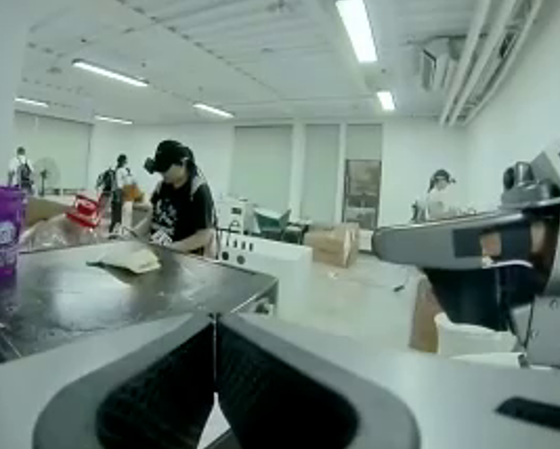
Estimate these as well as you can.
depth order the point at column 410, row 340 vs the point at column 363, row 38 - farther = point at column 410, row 340
the point at column 246, row 412 depth value (metres) = 0.1
the point at column 422, row 63 distance from lens (metres) = 3.2
depth of the point at column 240, row 355 (metres) = 0.1
the point at column 294, row 89 z distance from camera (metres) = 4.7
